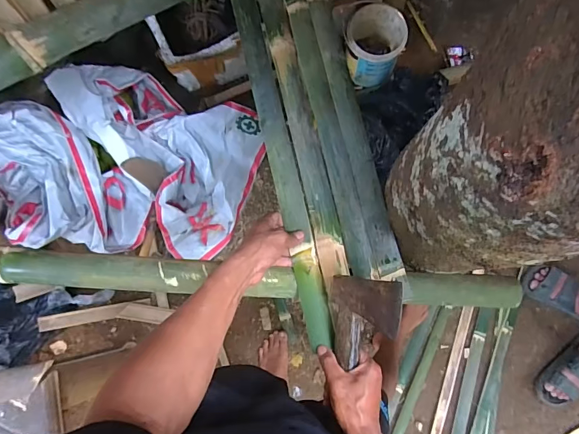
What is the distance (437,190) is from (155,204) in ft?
3.206

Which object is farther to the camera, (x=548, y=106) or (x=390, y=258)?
(x=390, y=258)

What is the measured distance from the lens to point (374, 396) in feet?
1.587

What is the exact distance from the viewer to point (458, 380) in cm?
118.6

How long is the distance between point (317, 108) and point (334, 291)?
30.0 cm

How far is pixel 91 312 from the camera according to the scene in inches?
49.71

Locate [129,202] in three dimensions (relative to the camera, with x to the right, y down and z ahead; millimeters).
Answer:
(-478, -39, 1229)

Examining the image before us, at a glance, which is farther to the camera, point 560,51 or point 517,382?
point 517,382

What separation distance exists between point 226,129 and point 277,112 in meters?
0.632

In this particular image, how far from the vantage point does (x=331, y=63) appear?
2.193ft

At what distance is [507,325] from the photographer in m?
1.219

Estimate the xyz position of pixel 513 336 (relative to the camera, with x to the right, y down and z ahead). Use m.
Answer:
(0.719, 0.385, 1.212)

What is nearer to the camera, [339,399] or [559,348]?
[339,399]

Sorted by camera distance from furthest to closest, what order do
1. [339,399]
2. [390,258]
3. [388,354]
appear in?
[388,354] > [390,258] > [339,399]

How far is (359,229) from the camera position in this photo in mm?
591

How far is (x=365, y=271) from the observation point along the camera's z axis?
0.574 meters

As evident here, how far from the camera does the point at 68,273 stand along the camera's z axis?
58.5 cm

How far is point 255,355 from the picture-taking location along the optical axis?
4.113 feet

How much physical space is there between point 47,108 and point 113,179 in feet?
0.837

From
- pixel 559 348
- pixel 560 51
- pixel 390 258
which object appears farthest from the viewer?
pixel 559 348

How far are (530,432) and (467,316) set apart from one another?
0.391m

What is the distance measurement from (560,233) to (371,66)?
1116mm

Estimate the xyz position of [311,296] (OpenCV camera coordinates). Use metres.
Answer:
(0.032, 0.115, 0.567)
